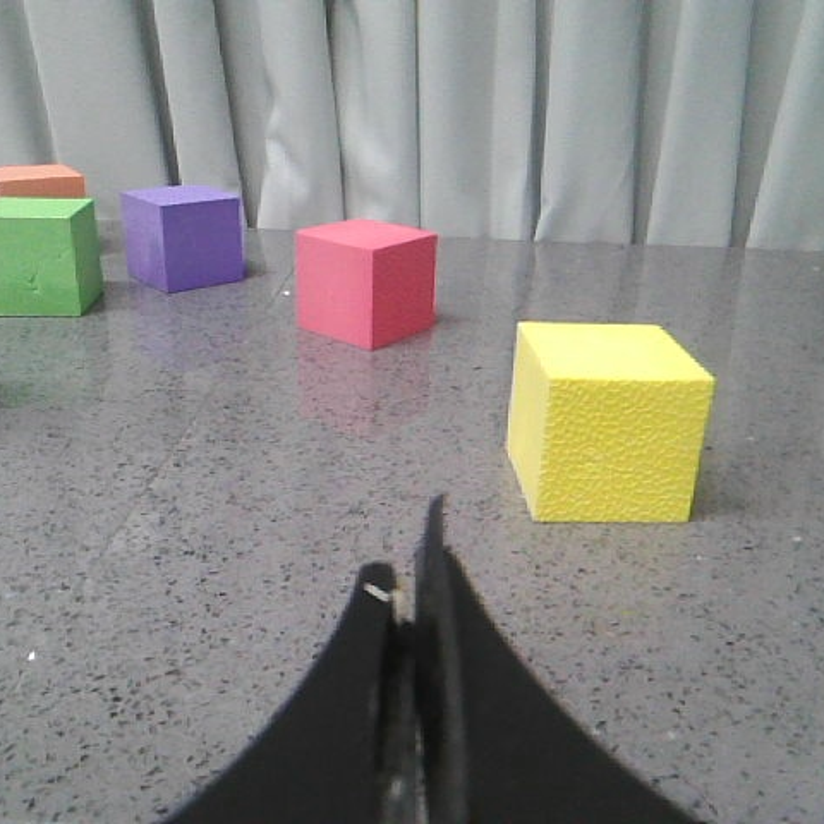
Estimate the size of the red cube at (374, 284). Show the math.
Physical size ≈ 8.2 cm
Endpoints: (297, 284), (433, 284)
Apparent size = 433 - 297 = 136 px
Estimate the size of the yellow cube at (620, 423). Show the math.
Physical size ≈ 8.0 cm
Endpoints: (509, 420), (705, 426)
Apparent size = √((705 - 509)² + (426 - 420)²) = 196 px
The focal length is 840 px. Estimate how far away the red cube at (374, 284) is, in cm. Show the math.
Distance from the camera = focal length · physical size / apparent size = 840 · 8.2 / 136 = 50.6 cm
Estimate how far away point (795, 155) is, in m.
0.726
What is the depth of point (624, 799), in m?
0.063
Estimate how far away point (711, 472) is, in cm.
36.0
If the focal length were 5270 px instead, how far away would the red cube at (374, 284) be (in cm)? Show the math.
Distance from the camera = focal length · physical size / apparent size = 5270 · 8.2 / 136 = 317.7 cm
